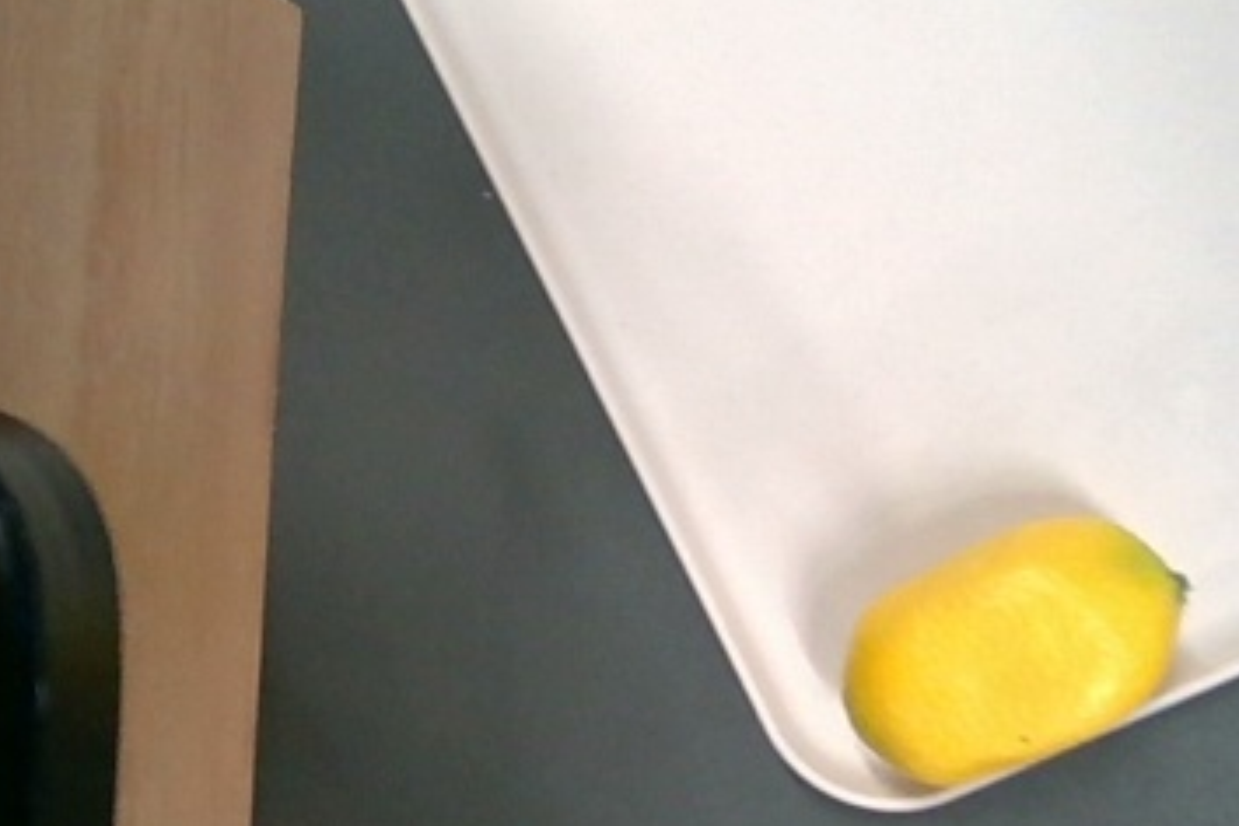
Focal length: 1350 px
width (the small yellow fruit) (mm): 50
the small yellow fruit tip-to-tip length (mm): 82
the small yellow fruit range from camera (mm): 309
